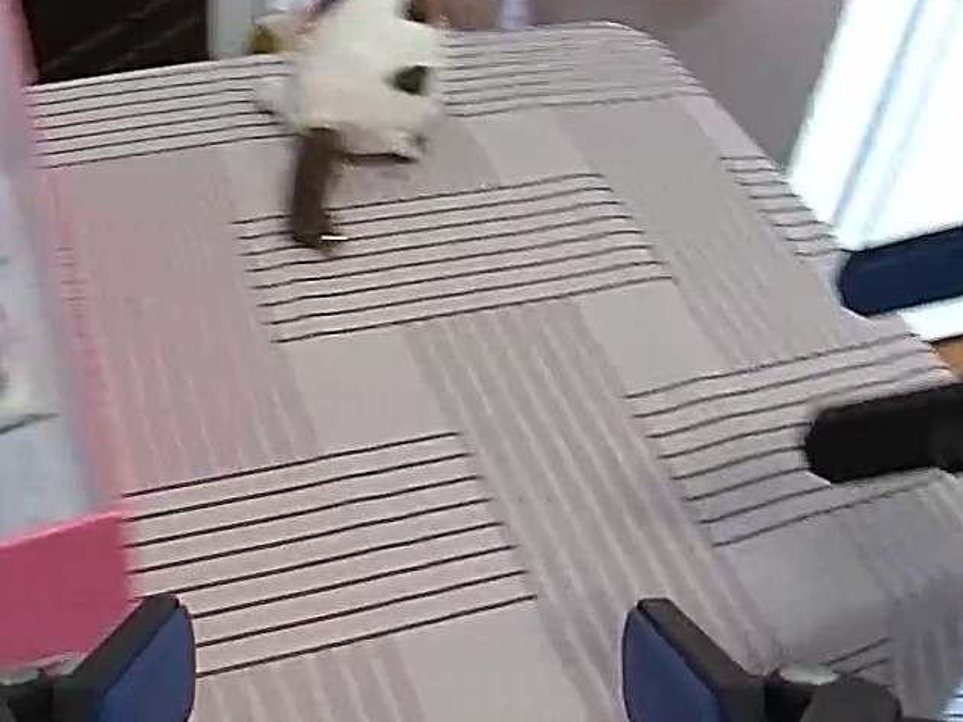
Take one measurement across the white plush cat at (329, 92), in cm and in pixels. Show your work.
Actual size ≈ 6.7 cm
Edge pixels: (291, 56), (396, 156)
Apparent size = √((396 - 291)² + (156 - 56)²) = 145 px
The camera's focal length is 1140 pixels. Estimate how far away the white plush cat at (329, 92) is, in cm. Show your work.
Depth = focal length · actual size / apparent size = 1140 · 6.7 / 145 = 52.7 cm
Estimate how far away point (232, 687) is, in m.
0.344
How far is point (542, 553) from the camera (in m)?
0.390
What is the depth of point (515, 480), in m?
0.412
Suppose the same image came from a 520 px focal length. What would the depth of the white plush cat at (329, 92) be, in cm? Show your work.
Depth = focal length · actual size / apparent size = 520 · 6.7 / 145 = 24.0 cm
